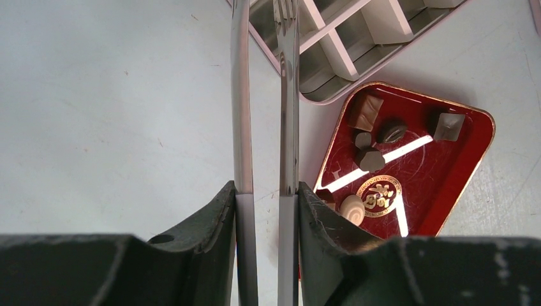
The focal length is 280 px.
[request] Measured directly from the gripper's fingertips, is the tray near (427,171) more than 20 inches away?
a. No
b. Yes
[reply] a
[request] In what sideways direction, relative to this photo, does the round gold emblem near (378,192) have to be moved to line up with the gripper?
a. left
b. right
[reply] a
